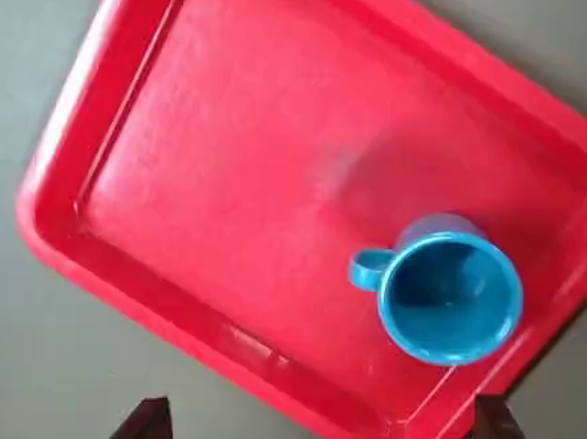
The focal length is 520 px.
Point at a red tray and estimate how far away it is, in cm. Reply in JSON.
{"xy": [263, 112], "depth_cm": 32.8}
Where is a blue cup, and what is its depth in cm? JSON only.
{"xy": [446, 287], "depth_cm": 34.1}
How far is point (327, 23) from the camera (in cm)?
31.0
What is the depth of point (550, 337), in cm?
31.6
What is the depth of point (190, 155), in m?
0.34
